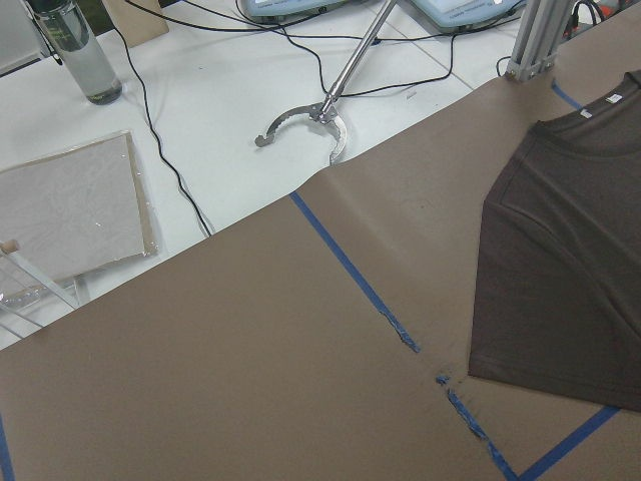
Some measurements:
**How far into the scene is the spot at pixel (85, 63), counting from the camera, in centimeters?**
80.9cm.

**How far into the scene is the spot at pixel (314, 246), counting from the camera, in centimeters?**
55.8cm.

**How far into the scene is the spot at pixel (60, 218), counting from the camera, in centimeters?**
73.2cm.

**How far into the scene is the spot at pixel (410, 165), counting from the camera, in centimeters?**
61.0cm.

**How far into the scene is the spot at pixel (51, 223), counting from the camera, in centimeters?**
72.7cm.

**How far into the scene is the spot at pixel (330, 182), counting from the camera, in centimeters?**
60.5cm.

